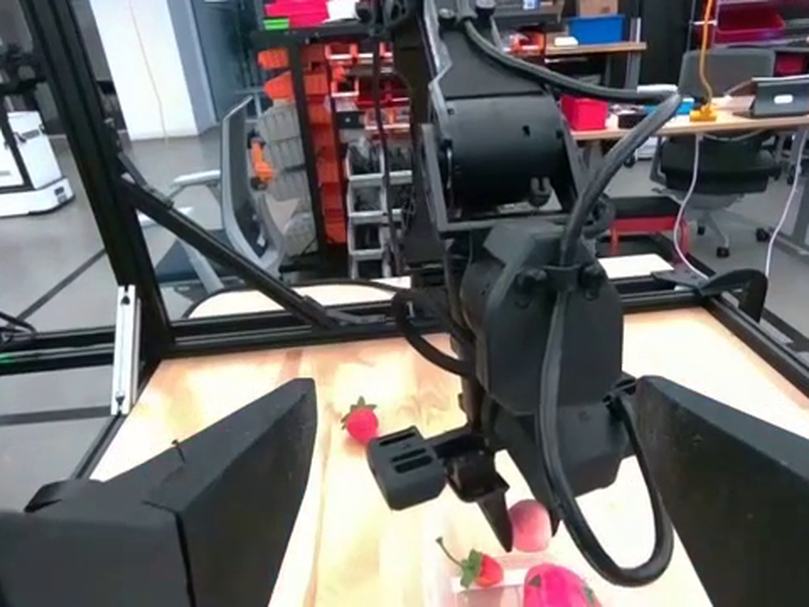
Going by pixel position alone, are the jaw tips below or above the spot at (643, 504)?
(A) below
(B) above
(B) above
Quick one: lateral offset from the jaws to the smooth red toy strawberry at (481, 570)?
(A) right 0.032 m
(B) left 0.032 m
(A) right 0.032 m
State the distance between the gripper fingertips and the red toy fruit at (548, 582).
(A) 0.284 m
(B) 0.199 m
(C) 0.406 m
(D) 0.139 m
(A) 0.284 m
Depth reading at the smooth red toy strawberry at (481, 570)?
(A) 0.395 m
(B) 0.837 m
(A) 0.395 m
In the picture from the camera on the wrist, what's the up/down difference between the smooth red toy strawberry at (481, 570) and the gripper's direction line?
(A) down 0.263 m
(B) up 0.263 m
(A) down 0.263 m
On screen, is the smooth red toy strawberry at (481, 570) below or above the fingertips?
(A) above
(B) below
(B) below
